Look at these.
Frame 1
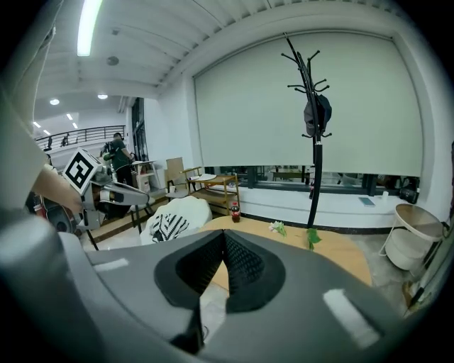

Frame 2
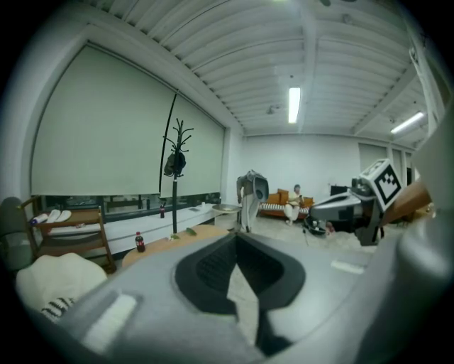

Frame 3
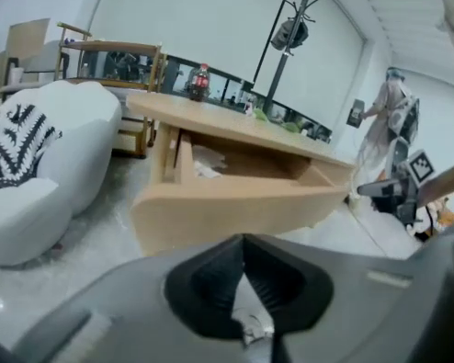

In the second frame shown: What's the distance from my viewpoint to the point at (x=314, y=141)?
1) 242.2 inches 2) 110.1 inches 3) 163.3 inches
2
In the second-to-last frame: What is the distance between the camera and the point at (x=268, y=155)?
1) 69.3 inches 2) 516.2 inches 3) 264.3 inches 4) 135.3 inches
4
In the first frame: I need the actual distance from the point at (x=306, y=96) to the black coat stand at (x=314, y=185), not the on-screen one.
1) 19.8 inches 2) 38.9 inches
2
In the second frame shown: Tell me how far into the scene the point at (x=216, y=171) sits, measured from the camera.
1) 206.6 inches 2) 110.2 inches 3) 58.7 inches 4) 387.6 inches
2
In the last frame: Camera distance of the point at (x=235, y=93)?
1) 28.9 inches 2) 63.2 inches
2
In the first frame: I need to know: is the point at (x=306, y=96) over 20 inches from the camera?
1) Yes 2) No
1
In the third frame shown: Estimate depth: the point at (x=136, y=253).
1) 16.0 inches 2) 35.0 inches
1
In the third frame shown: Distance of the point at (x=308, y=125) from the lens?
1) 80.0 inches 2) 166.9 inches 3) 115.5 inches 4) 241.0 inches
1
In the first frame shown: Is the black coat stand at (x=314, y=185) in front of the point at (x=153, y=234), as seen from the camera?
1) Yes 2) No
1
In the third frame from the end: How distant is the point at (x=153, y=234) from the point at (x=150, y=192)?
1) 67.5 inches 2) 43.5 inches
1
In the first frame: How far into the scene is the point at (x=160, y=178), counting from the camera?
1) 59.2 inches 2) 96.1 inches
2
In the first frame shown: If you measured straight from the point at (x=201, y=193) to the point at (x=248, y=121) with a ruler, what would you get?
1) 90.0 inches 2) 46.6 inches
2
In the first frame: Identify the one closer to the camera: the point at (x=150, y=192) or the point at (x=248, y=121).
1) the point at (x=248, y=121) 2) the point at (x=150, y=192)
1
